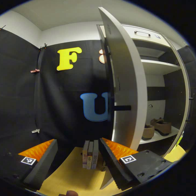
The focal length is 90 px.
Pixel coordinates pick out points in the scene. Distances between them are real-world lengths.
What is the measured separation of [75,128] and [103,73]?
0.74 m

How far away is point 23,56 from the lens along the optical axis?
0.53 m

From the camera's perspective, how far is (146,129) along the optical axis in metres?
0.39

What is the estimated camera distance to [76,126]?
2.816 feet

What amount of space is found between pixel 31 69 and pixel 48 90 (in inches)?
13.17

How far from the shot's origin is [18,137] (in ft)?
1.40

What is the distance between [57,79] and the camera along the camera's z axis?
841 mm

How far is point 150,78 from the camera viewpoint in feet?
2.04

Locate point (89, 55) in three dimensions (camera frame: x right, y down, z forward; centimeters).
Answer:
(-7.5, -56.4, 89.9)

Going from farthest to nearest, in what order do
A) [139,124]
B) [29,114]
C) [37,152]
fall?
[29,114] → [139,124] → [37,152]

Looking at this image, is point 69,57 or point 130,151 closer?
point 130,151

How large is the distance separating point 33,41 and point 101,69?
1.09 meters

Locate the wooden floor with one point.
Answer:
(71, 177)

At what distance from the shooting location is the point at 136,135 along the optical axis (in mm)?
120

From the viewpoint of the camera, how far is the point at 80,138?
859mm

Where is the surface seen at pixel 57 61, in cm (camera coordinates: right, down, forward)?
(-44.4, -48.7, 83.6)

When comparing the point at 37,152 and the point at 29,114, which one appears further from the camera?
the point at 29,114

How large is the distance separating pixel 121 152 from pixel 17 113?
790 mm
